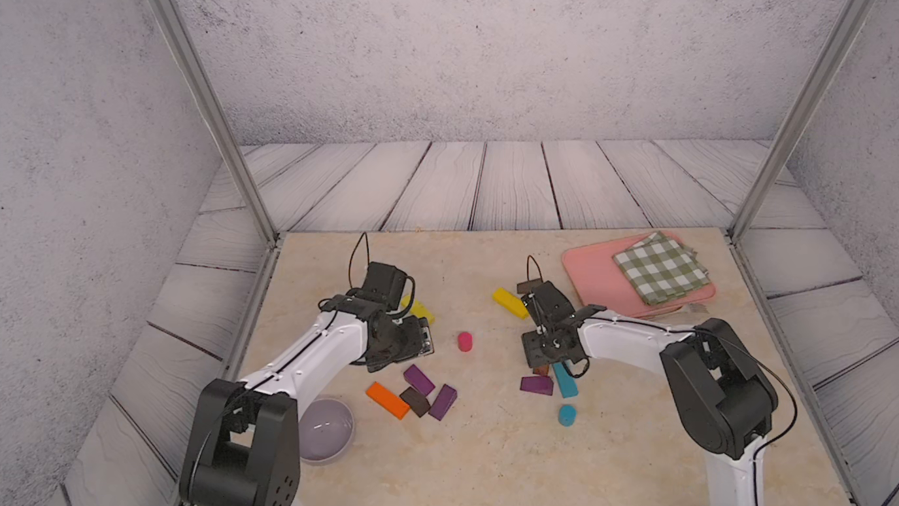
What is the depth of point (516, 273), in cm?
114.5
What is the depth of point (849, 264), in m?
0.902
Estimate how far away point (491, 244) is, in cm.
122.9
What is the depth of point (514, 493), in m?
0.844
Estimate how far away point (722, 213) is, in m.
1.235
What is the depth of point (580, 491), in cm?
83.9
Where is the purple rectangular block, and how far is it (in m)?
(445, 400), 0.936 m
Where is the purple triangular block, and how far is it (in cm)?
(416, 378), 97.3 cm
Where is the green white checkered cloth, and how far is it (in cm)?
(662, 270), 113.9 cm
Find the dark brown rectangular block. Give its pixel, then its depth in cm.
(417, 403), 93.2 cm
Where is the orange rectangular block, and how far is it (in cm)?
(377, 391), 96.0 cm
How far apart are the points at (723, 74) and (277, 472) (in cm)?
101.4
